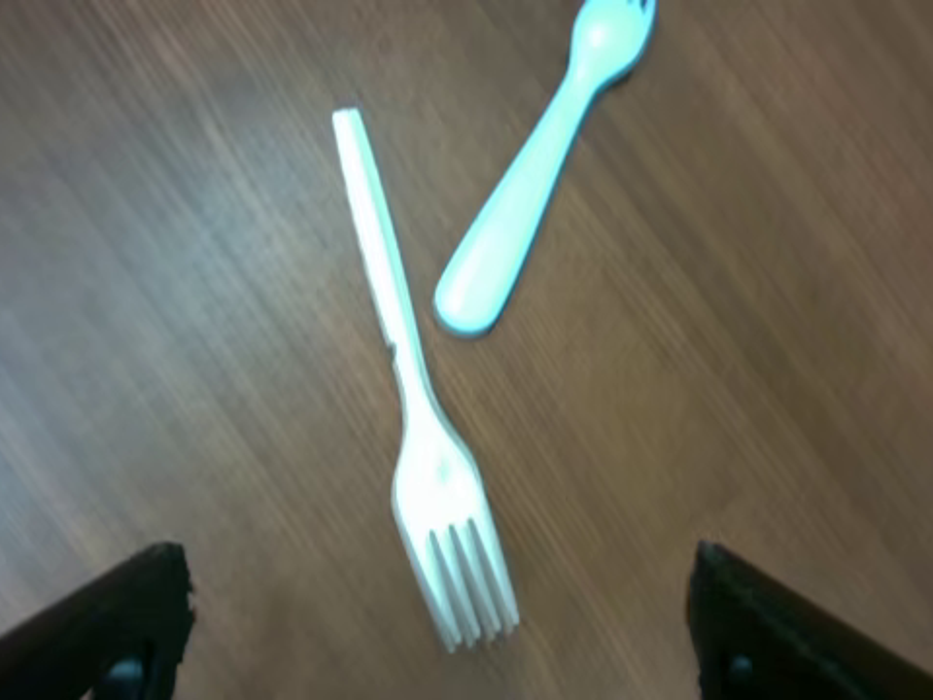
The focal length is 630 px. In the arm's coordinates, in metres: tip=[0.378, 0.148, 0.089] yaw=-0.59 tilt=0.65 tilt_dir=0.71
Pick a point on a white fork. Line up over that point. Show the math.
White fork: at (444, 516)
Where the gripper would land: (372, 515)
Gap right in the image ≈ 0.022 m
Gap up in the image ≈ 0.000 m
Image right, in the arm's axes = (cos(yaw), sin(yaw)) = (cos(-0.59), sin(-0.59)) = (0.831, -0.556)
Image up, in the arm's axes = (-sin(yaw), cos(yaw)) = (0.556, 0.831)
Move = gap right × image right + gap up × image up = 0.022 × (0.831, -0.556) + 0.000 × (0.556, 0.831) = (0.018, -0.012) m
New position = tip + move = (0.378, 0.148) + (0.018, -0.012) = (0.396, 0.136) m
Length of the move = √(0.018² + (-0.012)²) = 0.022 m
Lined up already (within 0.02 m)? 0.022 ≥ 0.02, so no
